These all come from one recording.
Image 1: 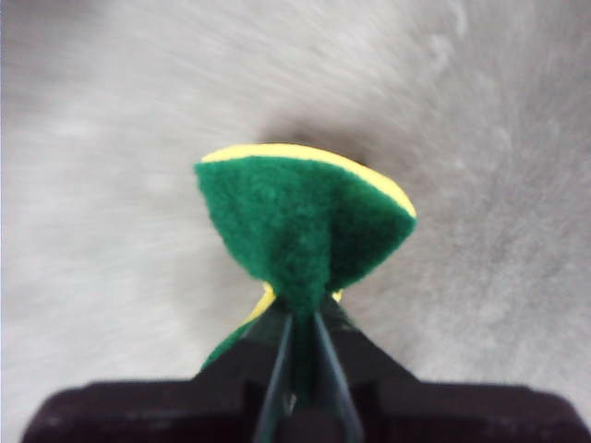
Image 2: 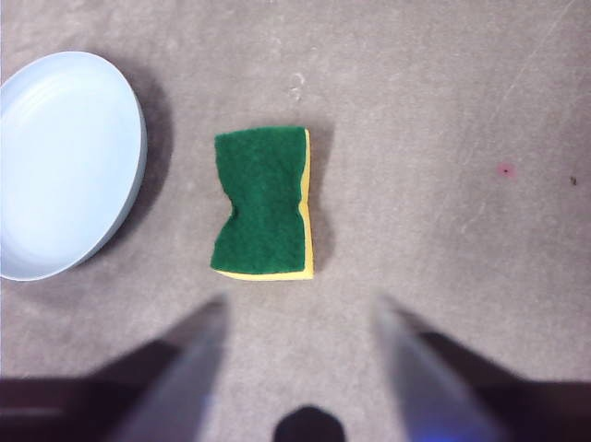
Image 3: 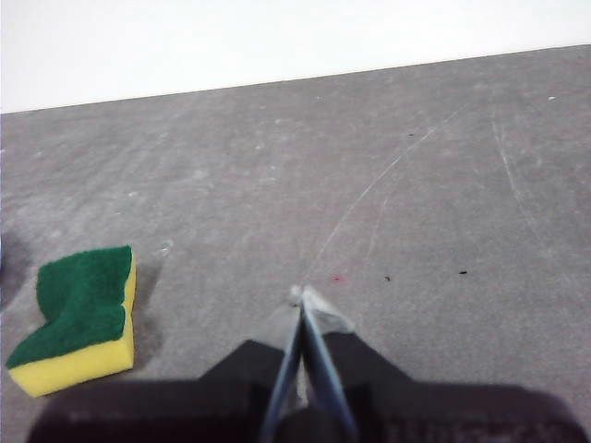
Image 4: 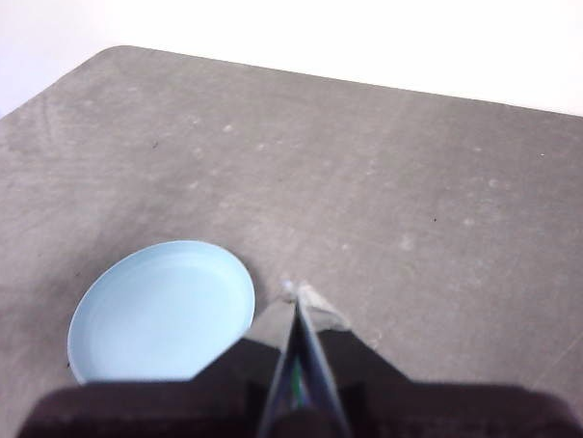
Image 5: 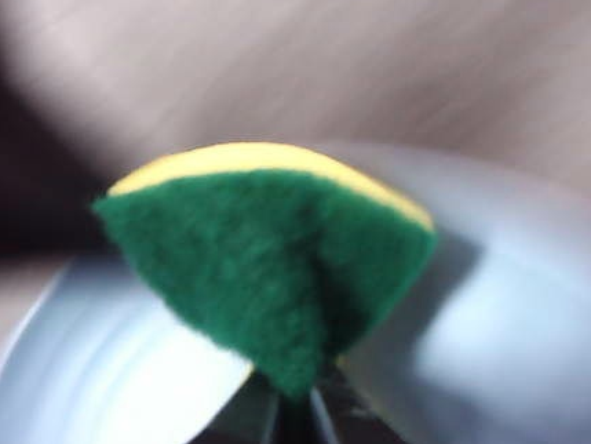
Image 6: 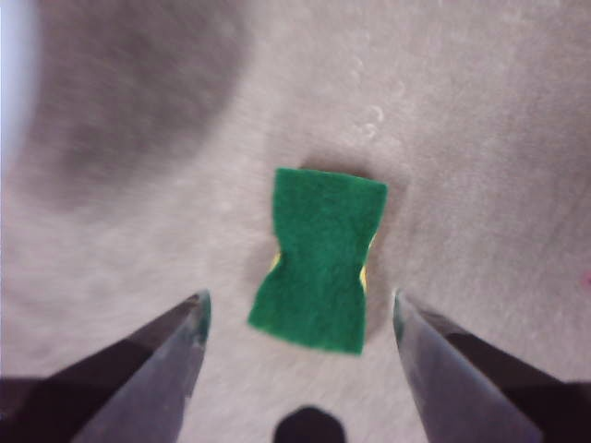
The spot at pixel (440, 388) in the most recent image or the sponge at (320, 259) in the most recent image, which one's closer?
Checking the sponge at (320, 259) in the most recent image against the spot at pixel (440, 388) in the most recent image, the one with less depth is the spot at pixel (440, 388) in the most recent image.

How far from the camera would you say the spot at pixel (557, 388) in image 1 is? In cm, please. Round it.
The camera is separated from the spot at pixel (557, 388) in image 1 by 16 centimeters.

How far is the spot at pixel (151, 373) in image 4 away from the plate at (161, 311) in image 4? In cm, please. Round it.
Measured point to point, the spot at pixel (151, 373) in image 4 and the plate at (161, 311) in image 4 are 7 centimeters apart.

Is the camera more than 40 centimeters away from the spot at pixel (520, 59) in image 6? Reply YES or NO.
NO

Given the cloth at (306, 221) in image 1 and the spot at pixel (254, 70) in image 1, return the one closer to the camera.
Checking the cloth at (306, 221) in image 1 against the spot at pixel (254, 70) in image 1, the one with less depth is the cloth at (306, 221) in image 1.

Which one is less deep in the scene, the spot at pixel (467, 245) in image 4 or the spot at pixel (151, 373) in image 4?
For the spot at pixel (467, 245) in image 4 versus the spot at pixel (151, 373) in image 4, closer to the camera is the spot at pixel (151, 373) in image 4.

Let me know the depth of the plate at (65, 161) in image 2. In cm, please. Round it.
Relative to the camera, the plate at (65, 161) in image 2 sits at a depth of 37 centimeters.

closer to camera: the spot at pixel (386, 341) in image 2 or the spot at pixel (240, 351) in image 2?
Comparing how far the spot at pixel (386, 341) in image 2 and the spot at pixel (240, 351) in image 2 are from the camera, the nearer is the spot at pixel (386, 341) in image 2.

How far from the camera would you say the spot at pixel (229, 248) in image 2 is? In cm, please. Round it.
The camera sees the spot at pixel (229, 248) in image 2 at a depth of 28 centimeters.

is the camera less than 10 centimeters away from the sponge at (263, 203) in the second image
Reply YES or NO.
NO

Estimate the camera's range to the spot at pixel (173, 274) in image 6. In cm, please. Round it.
Looking through the camera, the spot at pixel (173, 274) in image 6 is about 29 centimeters away.

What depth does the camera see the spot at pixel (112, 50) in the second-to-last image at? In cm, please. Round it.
Seen from the camera, the spot at pixel (112, 50) in the second-to-last image lies at a depth of 39 centimeters.

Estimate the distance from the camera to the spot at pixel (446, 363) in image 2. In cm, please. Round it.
The image puts the spot at pixel (446, 363) in image 2 at a depth of 9 centimeters.

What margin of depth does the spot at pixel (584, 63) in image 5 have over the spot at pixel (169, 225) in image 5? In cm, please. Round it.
The camera's distance to the spot at pixel (584, 63) in image 5 is greater than its distance to the spot at pixel (169, 225) in image 5 by 16 centimeters.

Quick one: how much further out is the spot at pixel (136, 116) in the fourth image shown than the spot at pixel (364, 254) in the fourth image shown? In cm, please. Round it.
Taking the spot at pixel (364, 254) in the fourth image shown as the reference, the spot at pixel (136, 116) in the fourth image shown is farther away by 25 centimeters.

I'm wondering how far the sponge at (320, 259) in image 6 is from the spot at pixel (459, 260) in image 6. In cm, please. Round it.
A straight line from the spot at pixel (459, 260) in image 6 to the sponge at (320, 259) in image 6 would be 9 centimeters long.

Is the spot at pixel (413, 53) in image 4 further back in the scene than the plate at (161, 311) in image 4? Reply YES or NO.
YES

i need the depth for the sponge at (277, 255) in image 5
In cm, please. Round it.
The sponge at (277, 255) in image 5 lies at roughly 12 centimeters from the camera.

